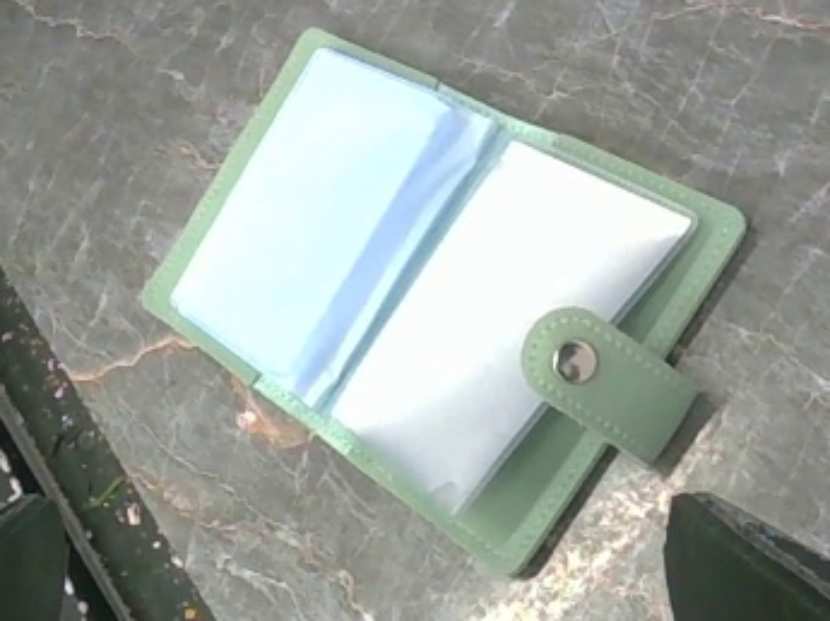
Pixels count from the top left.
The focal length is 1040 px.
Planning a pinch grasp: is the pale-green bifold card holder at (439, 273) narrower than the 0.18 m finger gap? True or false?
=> true
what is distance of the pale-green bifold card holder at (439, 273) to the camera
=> 27.8 cm
